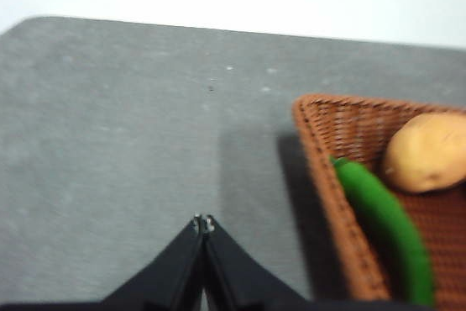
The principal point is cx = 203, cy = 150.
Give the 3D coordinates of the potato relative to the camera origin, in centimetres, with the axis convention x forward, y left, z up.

(30.4, -17.6, -0.1)

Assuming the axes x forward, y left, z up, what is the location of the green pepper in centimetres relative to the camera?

(26.4, -12.5, -4.9)

